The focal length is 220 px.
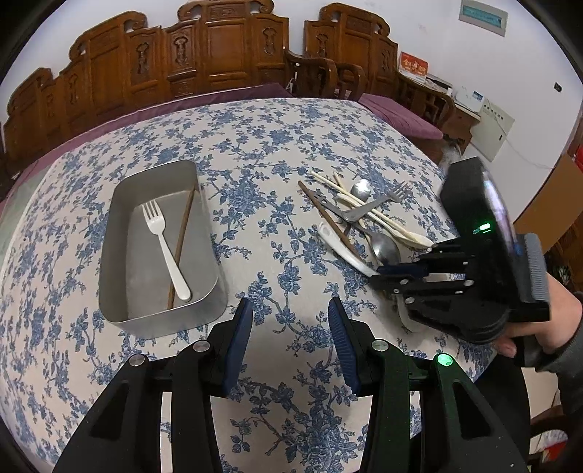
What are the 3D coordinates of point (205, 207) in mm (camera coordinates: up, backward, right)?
(54, -286, -116)

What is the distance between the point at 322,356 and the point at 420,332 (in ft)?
0.388

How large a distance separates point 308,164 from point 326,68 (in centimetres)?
58.2

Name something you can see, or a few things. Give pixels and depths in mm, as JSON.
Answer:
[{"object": "white fork", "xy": [165, 247], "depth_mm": 233}, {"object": "tin", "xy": [120, 251], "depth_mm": 213}, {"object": "ladle", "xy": [340, 247], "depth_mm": 256}, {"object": "brown chopstick", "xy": [182, 236], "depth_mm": 253}, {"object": "floral cloth", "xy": [255, 152], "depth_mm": 374}]

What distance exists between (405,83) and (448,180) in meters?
1.608

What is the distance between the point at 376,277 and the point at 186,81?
128.9 centimetres

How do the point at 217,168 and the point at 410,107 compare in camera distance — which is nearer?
the point at 217,168

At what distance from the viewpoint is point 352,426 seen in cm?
15.2

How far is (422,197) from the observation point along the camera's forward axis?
13.99 inches

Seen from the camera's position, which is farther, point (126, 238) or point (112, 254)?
point (126, 238)

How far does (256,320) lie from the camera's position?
208mm

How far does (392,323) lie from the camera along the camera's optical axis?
216 millimetres

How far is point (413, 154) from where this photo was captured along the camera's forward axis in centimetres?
45.9

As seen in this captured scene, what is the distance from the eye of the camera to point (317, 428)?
15.0 cm

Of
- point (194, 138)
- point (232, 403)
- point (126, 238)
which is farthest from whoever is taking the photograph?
point (194, 138)

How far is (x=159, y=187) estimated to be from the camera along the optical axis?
277 mm

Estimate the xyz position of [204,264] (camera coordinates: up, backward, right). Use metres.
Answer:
(-0.019, -0.236, -0.096)

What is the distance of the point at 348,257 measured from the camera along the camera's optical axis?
0.250 metres
